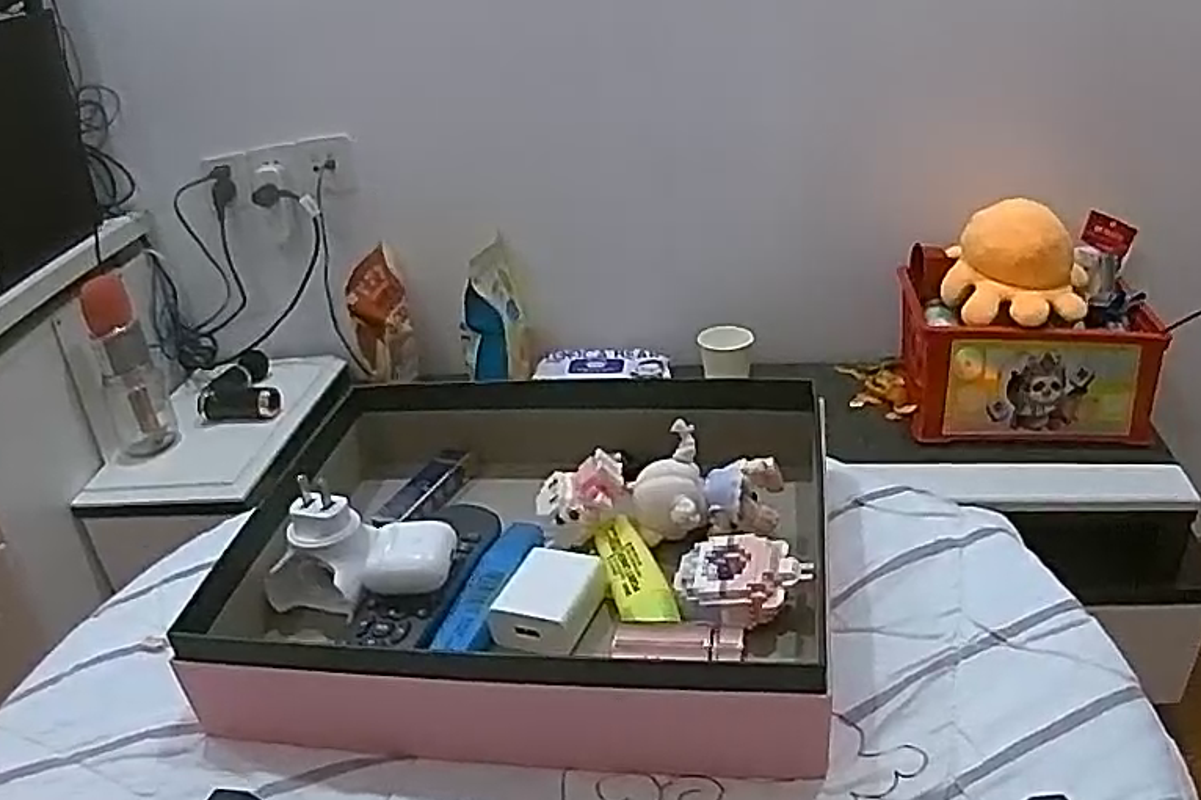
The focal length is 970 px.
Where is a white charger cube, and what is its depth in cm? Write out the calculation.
Pixel: (551, 598)
Edges: (496, 596), (597, 606)
Apparent span = sqrt((597 - 496)**2 + (606 - 596)**2) = 101 px
True span ~ 4.7 cm
Depth = focal length * true span / apparent span = 970 * 4.7 / 101 = 45.1 cm
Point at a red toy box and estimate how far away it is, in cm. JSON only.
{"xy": [1055, 386], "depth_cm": 109.7}
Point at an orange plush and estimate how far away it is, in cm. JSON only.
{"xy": [1012, 259], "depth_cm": 106.0}
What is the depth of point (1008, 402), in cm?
112.1
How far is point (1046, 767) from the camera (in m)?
0.355
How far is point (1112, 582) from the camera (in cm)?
109.6
